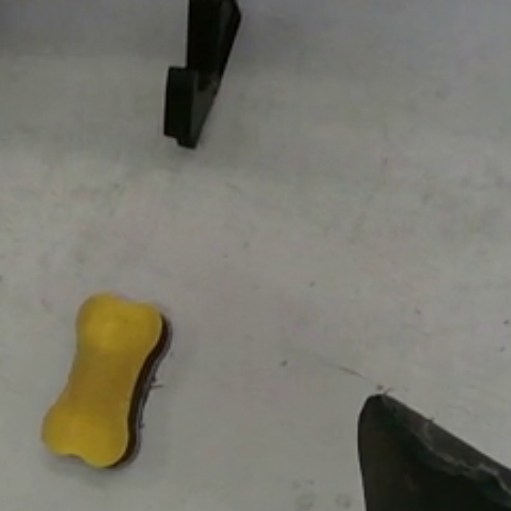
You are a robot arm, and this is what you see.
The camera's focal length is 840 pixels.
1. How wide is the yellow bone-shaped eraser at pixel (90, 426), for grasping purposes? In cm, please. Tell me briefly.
The yellow bone-shaped eraser at pixel (90, 426) measures 3.4 centimetres across.
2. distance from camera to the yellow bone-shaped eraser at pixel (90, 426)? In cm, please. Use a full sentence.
In this image, the depth of the yellow bone-shaped eraser at pixel (90, 426) is roughly 35.4 centimetres.
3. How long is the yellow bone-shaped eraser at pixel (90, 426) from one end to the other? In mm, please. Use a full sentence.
Measured along its longest side, the yellow bone-shaped eraser at pixel (90, 426) is about 70 millimetres.
